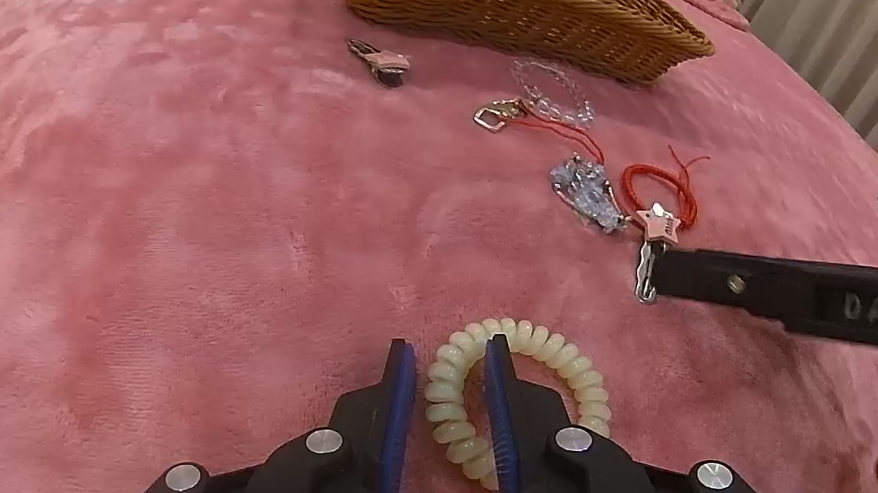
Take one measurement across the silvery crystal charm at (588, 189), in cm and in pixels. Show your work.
Real size ≈ 4.1 cm
Edges: (562, 163), (624, 225)
Size in the image = √((624 − 562)² + (225 − 163)²) = 88 px
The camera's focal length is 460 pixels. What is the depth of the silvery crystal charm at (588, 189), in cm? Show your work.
Depth = focal length × real size ÷ size in the image = 460 × 4.1 ÷ 88 = 21.4 cm
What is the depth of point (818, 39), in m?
1.38
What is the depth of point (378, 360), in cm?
12.1
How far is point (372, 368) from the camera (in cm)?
11.9
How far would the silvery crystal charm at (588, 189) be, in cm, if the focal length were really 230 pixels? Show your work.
Depth = focal length × real size ÷ size in the image = 230 × 4.1 ÷ 88 = 10.7 cm
